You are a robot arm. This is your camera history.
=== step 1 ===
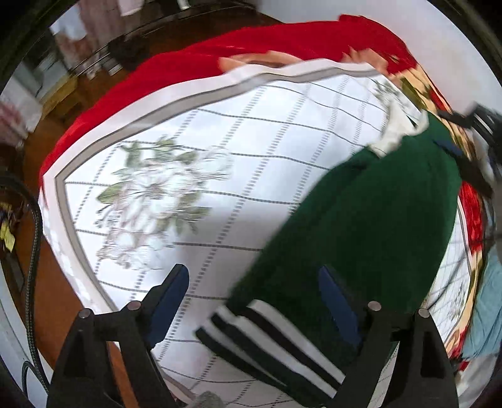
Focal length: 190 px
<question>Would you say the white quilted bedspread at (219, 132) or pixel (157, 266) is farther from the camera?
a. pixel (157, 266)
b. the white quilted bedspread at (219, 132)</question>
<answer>b. the white quilted bedspread at (219, 132)</answer>
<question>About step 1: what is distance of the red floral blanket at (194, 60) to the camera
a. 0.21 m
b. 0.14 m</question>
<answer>a. 0.21 m</answer>
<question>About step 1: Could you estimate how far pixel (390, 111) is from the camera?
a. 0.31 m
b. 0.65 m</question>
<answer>a. 0.31 m</answer>
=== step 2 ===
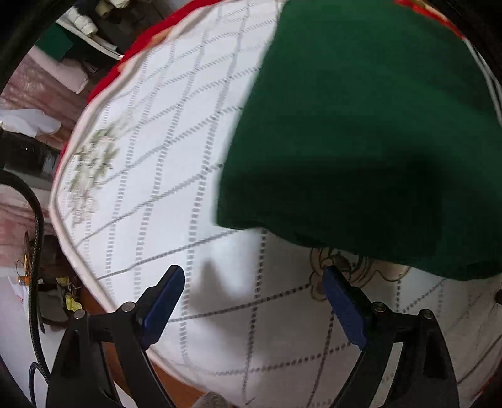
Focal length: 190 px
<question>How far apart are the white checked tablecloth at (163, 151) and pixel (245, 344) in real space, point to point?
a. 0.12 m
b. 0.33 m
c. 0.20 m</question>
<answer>c. 0.20 m</answer>
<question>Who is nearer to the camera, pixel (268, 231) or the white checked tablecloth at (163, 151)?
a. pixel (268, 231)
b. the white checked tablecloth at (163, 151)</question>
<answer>a. pixel (268, 231)</answer>
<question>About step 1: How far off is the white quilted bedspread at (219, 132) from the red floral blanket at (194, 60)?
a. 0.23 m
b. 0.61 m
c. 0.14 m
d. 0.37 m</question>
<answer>c. 0.14 m</answer>
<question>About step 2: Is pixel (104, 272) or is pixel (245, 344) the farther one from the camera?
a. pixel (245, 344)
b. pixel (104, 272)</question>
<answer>b. pixel (104, 272)</answer>
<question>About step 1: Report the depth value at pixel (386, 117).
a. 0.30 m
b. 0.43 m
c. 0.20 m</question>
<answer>a. 0.30 m</answer>
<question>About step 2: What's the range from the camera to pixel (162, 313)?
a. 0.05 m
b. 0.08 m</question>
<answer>b. 0.08 m</answer>
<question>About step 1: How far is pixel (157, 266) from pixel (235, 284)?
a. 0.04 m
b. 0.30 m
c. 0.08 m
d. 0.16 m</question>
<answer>c. 0.08 m</answer>
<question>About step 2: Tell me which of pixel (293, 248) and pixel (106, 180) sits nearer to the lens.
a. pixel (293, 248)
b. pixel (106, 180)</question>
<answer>a. pixel (293, 248)</answer>
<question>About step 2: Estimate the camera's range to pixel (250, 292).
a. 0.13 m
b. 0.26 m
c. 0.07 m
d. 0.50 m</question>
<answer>a. 0.13 m</answer>
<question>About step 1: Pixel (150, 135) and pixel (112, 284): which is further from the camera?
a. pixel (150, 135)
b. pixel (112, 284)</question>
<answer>a. pixel (150, 135)</answer>
